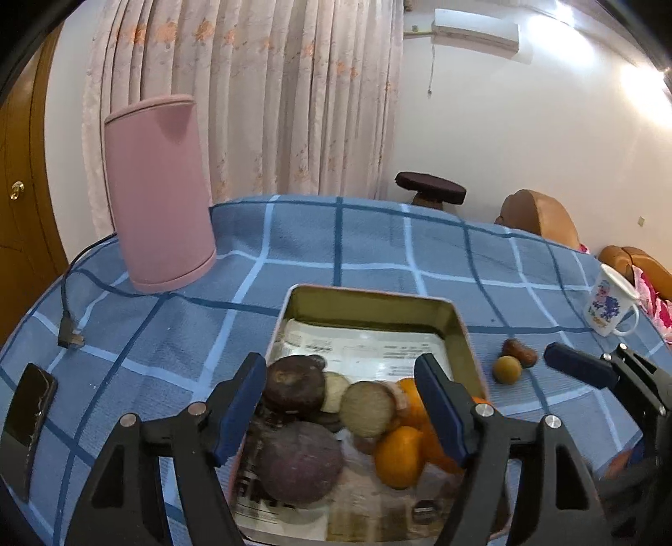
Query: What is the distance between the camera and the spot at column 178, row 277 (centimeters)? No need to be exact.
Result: 27 cm or so.
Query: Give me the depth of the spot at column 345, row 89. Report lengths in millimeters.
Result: About 1307 mm.
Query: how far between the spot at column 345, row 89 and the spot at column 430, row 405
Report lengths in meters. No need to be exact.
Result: It comes to 1.81 m.
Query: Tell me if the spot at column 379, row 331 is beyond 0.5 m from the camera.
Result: no
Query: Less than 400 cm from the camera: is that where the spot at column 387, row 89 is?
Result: yes
